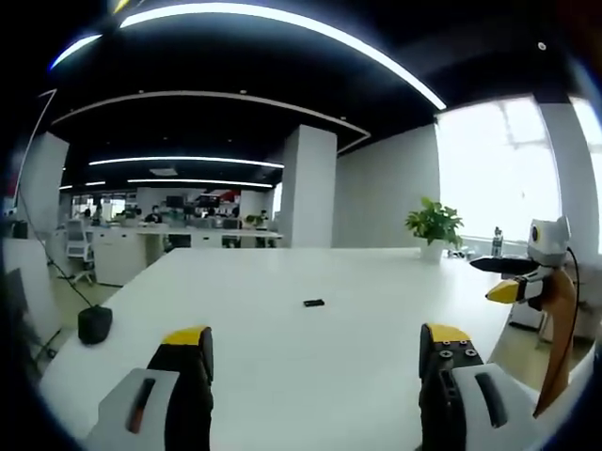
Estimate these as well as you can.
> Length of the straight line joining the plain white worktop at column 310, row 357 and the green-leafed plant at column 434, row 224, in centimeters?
Around 102 cm.
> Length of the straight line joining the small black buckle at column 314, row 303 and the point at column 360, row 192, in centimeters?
Around 336 cm.
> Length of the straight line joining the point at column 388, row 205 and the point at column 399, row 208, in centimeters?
Around 21 cm.
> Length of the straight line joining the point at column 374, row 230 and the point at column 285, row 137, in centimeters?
Around 249 cm.
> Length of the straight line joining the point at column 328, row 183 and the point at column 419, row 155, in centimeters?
Around 162 cm.
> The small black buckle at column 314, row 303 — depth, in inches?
Somewhere near 16 in.
